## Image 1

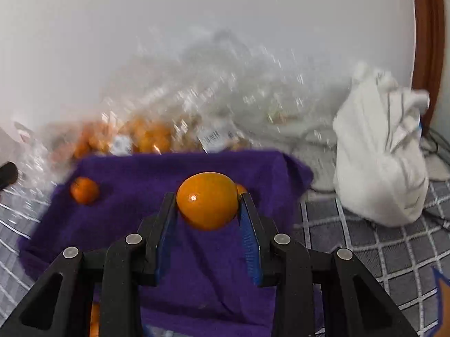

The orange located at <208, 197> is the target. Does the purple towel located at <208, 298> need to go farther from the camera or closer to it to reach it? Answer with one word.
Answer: closer
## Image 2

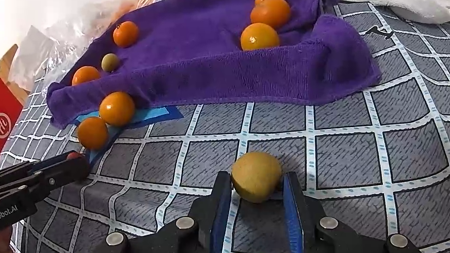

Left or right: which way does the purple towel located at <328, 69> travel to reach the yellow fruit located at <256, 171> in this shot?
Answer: left
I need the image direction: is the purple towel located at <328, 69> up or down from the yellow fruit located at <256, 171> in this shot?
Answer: up
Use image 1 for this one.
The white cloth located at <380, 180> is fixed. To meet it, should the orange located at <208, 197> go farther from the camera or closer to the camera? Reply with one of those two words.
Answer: farther
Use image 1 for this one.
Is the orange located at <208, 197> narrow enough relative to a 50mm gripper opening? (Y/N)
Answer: Y
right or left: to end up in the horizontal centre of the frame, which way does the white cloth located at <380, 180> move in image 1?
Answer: left
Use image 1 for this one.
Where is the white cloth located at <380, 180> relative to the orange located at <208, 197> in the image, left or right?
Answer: right
